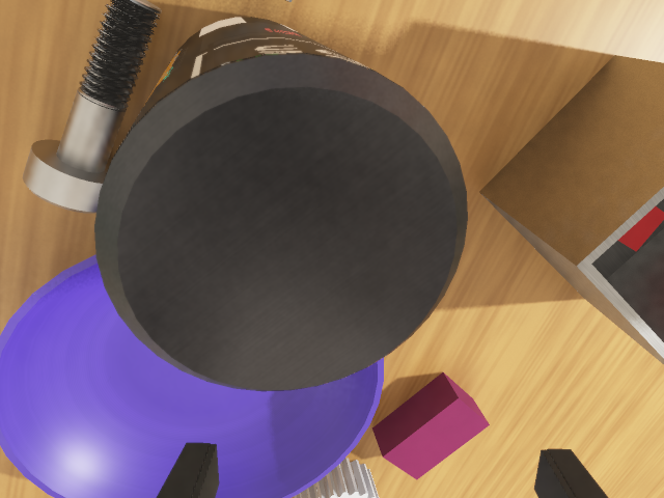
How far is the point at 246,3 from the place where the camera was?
6.77 inches

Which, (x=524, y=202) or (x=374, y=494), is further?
(x=374, y=494)

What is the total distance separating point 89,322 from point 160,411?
0.211ft

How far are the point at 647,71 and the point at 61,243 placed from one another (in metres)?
0.243

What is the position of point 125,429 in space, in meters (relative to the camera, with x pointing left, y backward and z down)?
(0.101, -0.238, 0.088)

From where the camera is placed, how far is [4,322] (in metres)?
0.208

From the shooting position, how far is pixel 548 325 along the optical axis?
0.914 ft

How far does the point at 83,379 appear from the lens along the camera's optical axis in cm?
22.0

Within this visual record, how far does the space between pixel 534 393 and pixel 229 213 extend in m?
0.285

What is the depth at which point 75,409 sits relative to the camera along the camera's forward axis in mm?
221

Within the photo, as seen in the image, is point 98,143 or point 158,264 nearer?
point 158,264

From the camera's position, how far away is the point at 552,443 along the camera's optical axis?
0.332 m

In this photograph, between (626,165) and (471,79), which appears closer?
(626,165)

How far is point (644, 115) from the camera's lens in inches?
7.11

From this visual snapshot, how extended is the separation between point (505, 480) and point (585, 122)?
25.7 centimetres

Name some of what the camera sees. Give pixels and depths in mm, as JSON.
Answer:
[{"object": "bin", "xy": [598, 195], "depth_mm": 176}, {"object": "bowl", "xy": [145, 409], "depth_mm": 240}, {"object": "block", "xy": [429, 426], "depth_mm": 266}, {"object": "can", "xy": [278, 212], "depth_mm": 79}, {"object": "bolt", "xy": [93, 112], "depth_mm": 157}]

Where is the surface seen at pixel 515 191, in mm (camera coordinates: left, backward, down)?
(-79, -210, -25)

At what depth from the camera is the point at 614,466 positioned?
36.2 cm
